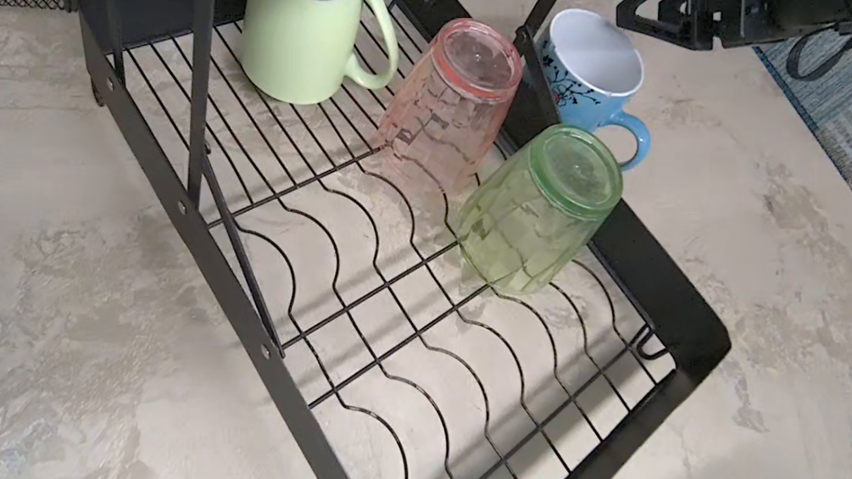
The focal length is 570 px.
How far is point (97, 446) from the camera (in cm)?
31.7
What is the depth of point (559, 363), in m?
0.415
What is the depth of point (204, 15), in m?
0.219
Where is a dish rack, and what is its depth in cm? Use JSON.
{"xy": [465, 406], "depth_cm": 38.1}
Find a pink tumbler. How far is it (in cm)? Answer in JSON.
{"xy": [443, 120], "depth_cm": 38.8}
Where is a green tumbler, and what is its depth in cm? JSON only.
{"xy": [533, 212], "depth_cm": 35.9}
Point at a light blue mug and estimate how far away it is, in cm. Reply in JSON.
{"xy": [590, 57], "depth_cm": 46.0}
